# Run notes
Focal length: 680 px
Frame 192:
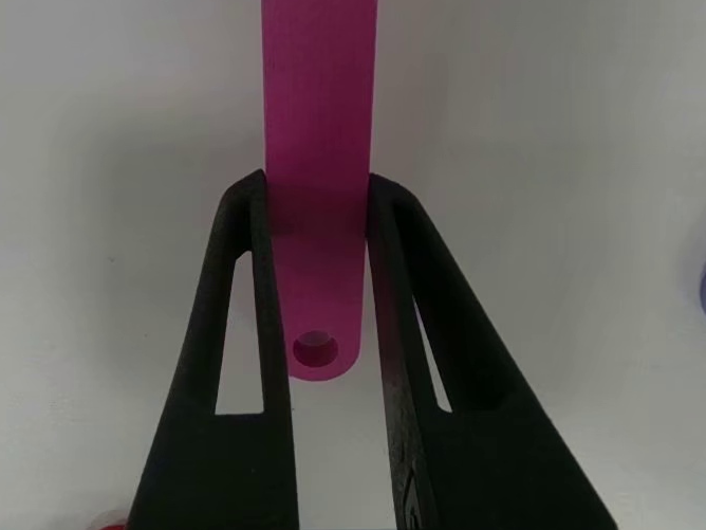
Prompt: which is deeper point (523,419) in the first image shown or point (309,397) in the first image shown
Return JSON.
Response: {"result": "point (309,397) in the first image shown"}

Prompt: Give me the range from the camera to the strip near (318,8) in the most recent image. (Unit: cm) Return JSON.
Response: {"result_cm": 10.1}

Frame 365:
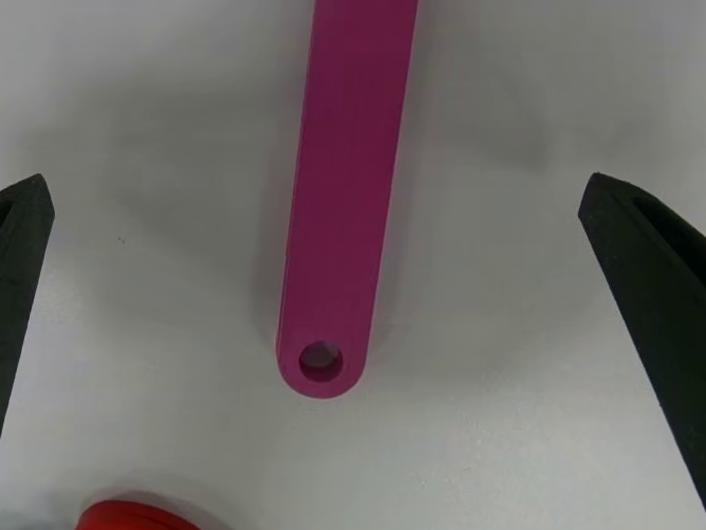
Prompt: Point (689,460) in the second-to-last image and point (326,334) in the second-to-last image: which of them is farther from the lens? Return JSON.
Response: {"result": "point (689,460) in the second-to-last image"}

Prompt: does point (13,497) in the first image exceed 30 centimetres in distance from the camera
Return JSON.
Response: {"result": false}

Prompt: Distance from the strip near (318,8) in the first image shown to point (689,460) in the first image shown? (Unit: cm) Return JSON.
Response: {"result_cm": 12.5}

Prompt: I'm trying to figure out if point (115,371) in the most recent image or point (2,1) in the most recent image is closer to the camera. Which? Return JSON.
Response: {"result": "point (2,1) in the most recent image"}

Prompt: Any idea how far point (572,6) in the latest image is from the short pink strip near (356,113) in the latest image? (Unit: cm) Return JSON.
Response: {"result_cm": 4.6}

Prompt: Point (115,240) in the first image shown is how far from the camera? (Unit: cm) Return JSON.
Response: {"result_cm": 14.3}

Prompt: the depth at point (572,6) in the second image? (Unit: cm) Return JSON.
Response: {"result_cm": 13.2}

